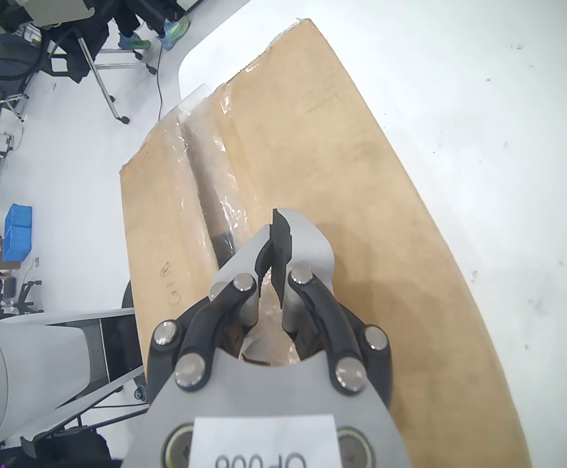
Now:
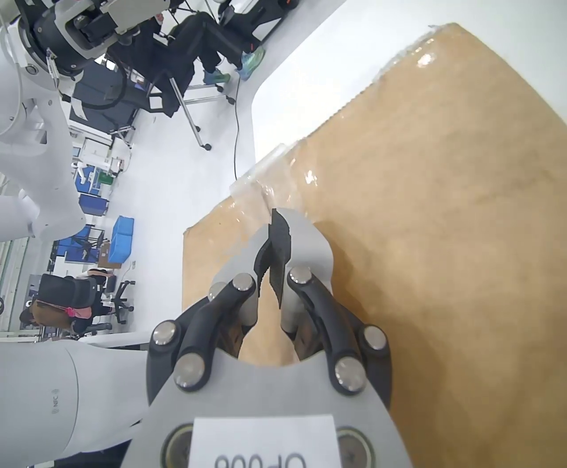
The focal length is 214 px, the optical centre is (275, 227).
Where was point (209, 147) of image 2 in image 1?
[126, 120]
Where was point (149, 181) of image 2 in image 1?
[49, 160]
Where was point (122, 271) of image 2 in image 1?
[22, 271]
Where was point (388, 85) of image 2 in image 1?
[273, 53]
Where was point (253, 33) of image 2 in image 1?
[177, 1]
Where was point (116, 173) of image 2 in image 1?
[4, 152]
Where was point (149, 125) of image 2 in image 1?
[47, 93]
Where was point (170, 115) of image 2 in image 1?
[77, 80]
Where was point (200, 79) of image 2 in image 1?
[115, 43]
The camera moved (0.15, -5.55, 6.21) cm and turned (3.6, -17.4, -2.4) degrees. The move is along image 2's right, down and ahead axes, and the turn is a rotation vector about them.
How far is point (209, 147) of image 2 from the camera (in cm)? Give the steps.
In image 1: (126, 120)
Lens distortion: small
With the camera's turn undone = (126, 120) rotated by (-3.6, 17.4, 2.4) degrees = (214, 146)
Parallax in x = 214 - 209 = 5 px, too small to triangulate
Estimated depth: about 181.0 cm
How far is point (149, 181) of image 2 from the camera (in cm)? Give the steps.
In image 1: (49, 160)
Lens distortion: too large to triangulate
Estimated depth: about 279.9 cm
